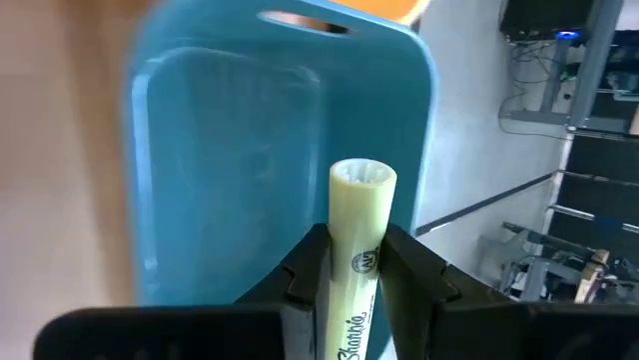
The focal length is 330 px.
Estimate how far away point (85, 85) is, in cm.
13.7
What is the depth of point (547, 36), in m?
2.094
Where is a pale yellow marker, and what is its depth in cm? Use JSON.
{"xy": [362, 178], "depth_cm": 9.6}
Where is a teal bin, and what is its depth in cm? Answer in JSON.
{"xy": [267, 98], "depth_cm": 19.2}
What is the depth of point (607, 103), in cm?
238.9
